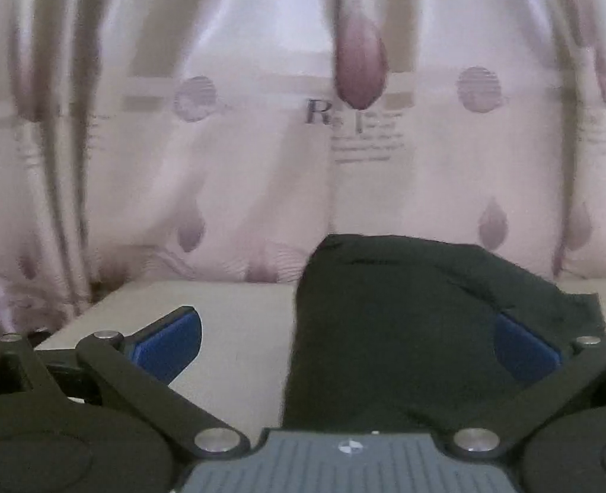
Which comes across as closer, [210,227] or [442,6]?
[442,6]

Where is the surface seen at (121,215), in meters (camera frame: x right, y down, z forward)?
(-0.307, -0.046, 0.699)

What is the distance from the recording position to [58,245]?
2.299 ft

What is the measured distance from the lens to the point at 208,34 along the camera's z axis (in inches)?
25.41

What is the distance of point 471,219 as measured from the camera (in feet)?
2.22

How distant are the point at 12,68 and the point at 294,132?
0.53 meters

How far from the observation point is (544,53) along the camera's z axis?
22.96 inches

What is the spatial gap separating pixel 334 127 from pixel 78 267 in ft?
1.65

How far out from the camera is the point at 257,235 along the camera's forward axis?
734mm

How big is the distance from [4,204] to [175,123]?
42.8cm

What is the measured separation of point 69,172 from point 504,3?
76.7cm

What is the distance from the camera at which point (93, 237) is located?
2.274 ft

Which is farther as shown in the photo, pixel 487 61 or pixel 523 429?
pixel 487 61

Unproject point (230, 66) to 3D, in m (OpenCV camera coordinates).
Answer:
(-0.122, -0.284, 0.659)

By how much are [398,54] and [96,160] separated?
0.49 metres

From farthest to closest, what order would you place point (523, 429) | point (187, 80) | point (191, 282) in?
1. point (191, 282)
2. point (187, 80)
3. point (523, 429)

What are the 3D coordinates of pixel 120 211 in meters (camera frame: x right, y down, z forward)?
(-0.308, -0.052, 0.695)

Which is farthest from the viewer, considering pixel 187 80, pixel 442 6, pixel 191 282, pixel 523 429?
pixel 191 282

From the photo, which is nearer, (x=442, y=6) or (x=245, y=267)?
(x=442, y=6)

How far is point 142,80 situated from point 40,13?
253 millimetres

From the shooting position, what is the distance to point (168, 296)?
70.1cm

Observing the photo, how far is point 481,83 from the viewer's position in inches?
24.08

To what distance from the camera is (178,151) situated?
0.69 metres
